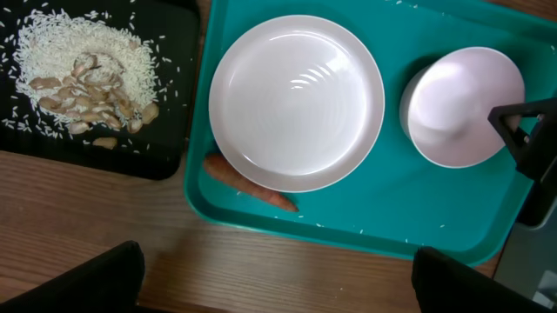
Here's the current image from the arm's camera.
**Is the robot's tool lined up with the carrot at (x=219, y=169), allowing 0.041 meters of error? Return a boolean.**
false

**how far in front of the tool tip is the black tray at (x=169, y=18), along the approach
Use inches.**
about 9.8 inches

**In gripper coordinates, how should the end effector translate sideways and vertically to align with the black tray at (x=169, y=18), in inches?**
4.4 inches left; 2.9 inches up

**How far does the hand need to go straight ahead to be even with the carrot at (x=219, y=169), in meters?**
about 0.204 meters

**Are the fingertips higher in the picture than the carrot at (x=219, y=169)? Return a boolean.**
false

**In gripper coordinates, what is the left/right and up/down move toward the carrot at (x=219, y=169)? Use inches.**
2.6 inches left; 3.0 inches down

